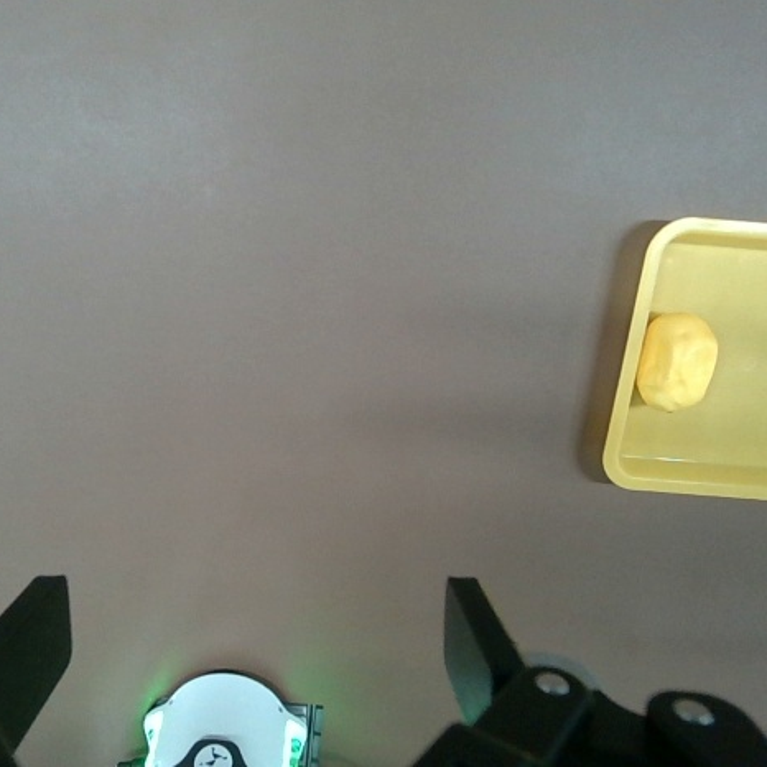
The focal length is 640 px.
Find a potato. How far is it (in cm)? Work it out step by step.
Position in the image: (677, 361)
Edge pixels: (666, 410), (688, 315)
Span in the image = sqrt((688 - 666)^2 + (410 - 315)^2) = 98 px
Physical span ≈ 8.7 cm
Depth = focal length * physical span / span in the image = 640 * 8.7 / 98 = 56.8 cm
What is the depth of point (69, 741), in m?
0.743
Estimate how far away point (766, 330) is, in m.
0.601
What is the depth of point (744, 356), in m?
0.607
